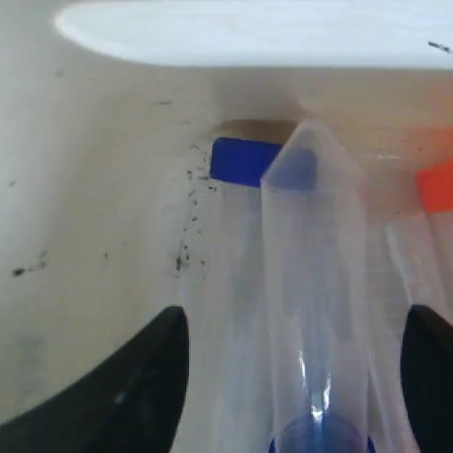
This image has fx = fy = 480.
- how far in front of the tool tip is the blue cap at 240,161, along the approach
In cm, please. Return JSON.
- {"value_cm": 5.0}
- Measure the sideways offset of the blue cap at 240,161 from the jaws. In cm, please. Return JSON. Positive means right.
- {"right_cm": -1.8}
